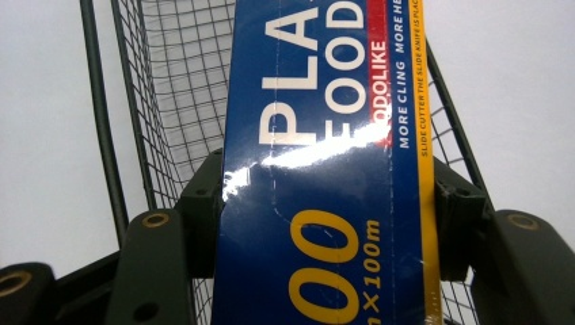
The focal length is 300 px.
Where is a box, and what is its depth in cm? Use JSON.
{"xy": [326, 257], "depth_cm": 7.1}
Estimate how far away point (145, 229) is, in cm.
6.7
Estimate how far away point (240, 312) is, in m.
0.070
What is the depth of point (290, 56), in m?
0.083
